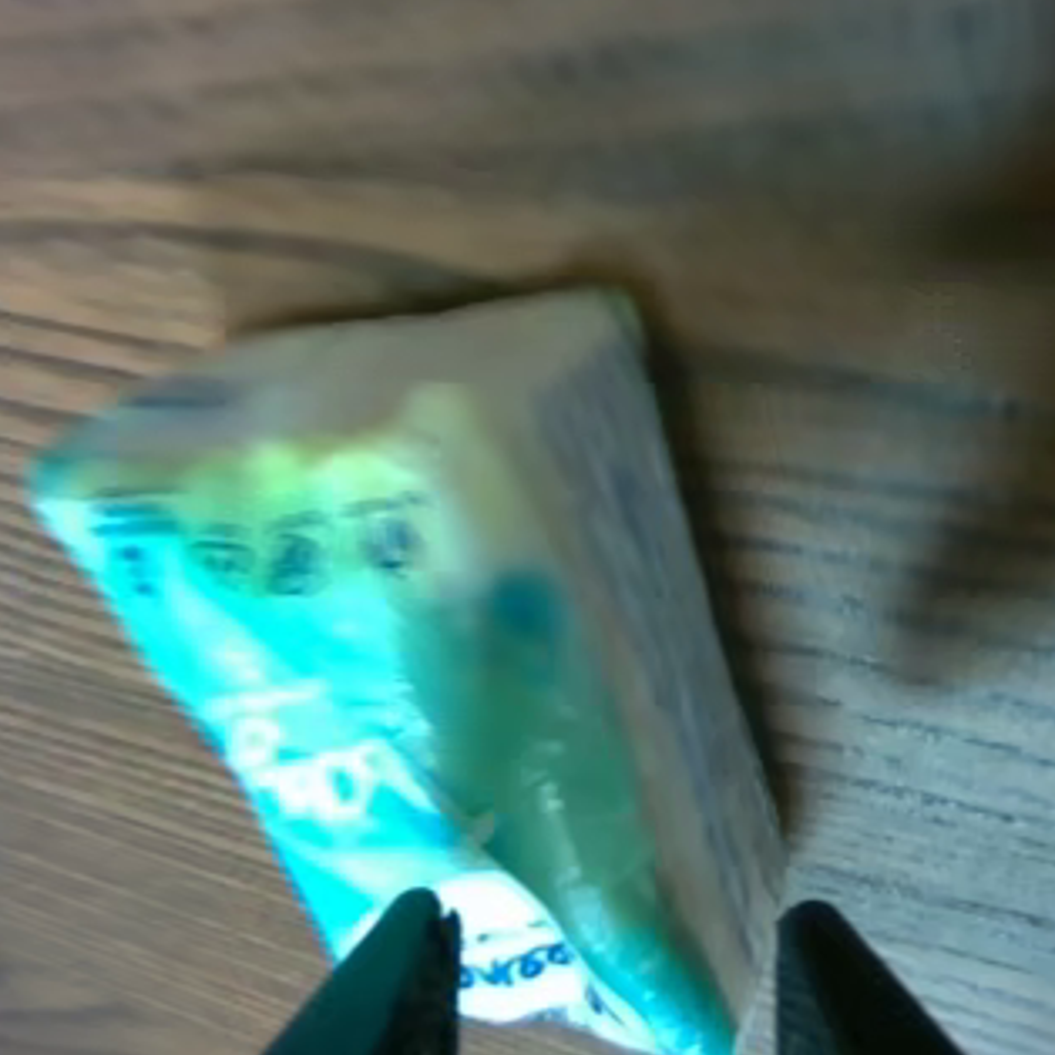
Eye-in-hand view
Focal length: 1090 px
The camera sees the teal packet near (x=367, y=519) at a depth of 8 cm.
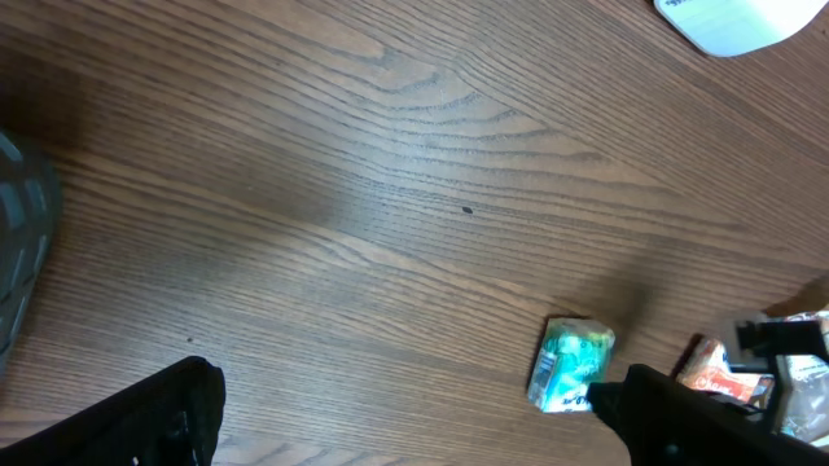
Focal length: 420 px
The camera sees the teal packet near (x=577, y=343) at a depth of 32 cm.
